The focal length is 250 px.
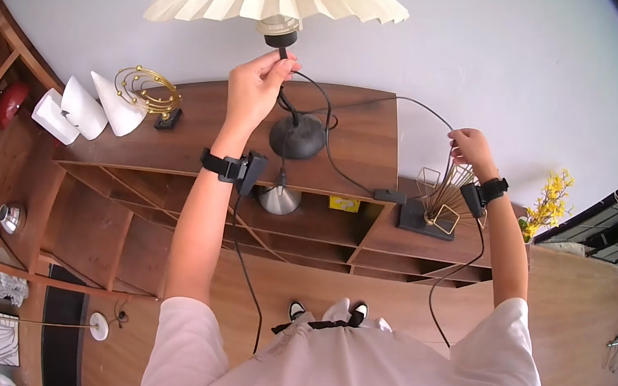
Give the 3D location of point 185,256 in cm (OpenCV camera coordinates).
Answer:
(-16.7, 8.4, 30.3)

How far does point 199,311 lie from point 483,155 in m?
0.547

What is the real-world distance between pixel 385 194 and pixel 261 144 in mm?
253

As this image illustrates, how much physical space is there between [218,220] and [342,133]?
0.983ft

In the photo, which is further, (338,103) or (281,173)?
(338,103)

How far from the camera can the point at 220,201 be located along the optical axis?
1.119ft

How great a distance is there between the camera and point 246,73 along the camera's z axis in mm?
309

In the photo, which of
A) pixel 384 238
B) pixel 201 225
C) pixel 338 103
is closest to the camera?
pixel 201 225

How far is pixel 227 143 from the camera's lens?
325 mm

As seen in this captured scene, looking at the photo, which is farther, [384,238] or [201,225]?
[384,238]

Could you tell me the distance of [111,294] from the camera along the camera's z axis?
1.440m

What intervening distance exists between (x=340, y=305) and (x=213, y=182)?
433 millimetres

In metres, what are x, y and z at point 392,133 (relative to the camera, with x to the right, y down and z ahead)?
(0.178, -0.128, 0.505)

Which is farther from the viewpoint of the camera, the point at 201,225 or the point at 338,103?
the point at 338,103

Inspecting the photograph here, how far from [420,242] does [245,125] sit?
717mm

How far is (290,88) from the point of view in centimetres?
59.3

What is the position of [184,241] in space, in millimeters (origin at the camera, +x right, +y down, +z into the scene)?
(-167, 64, 305)

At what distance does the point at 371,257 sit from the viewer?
124.6 centimetres

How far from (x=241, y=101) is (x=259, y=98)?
0.024m

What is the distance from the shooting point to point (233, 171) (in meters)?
0.342

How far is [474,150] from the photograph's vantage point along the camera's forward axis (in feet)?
1.383

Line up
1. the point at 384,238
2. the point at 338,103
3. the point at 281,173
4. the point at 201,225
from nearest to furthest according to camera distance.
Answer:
1. the point at 201,225
2. the point at 281,173
3. the point at 338,103
4. the point at 384,238

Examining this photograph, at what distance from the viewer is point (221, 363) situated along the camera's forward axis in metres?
0.270
